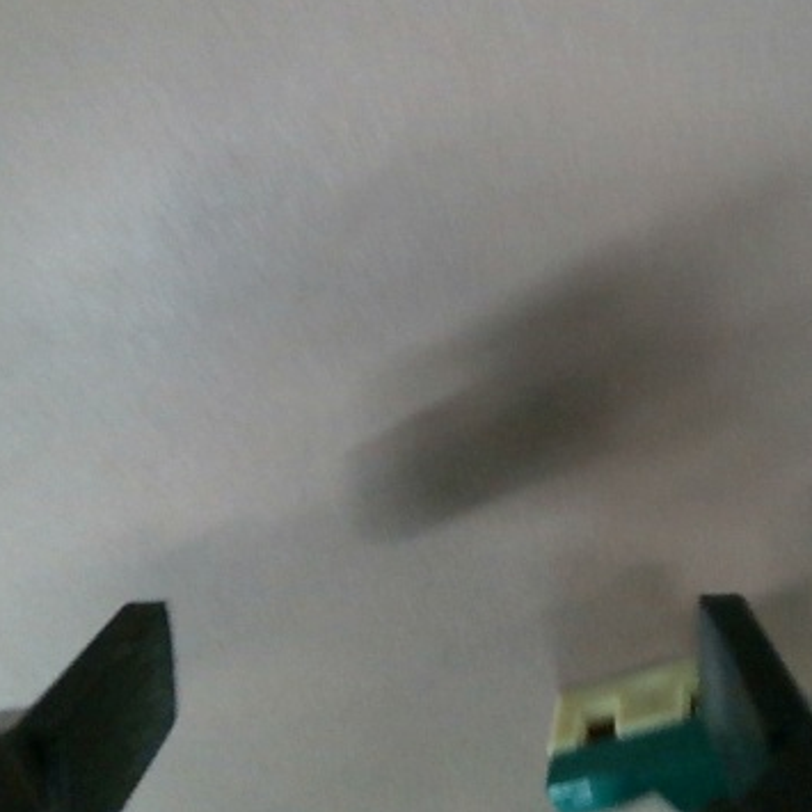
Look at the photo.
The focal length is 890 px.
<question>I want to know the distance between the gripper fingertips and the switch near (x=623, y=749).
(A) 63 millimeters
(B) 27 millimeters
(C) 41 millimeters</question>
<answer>C</answer>
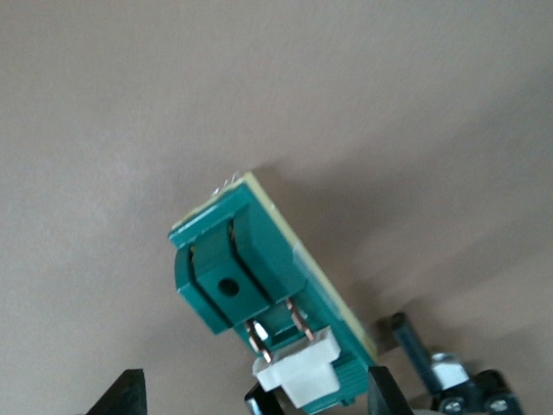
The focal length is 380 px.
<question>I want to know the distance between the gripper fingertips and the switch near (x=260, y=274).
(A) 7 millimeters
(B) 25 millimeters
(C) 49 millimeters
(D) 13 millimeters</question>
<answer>C</answer>
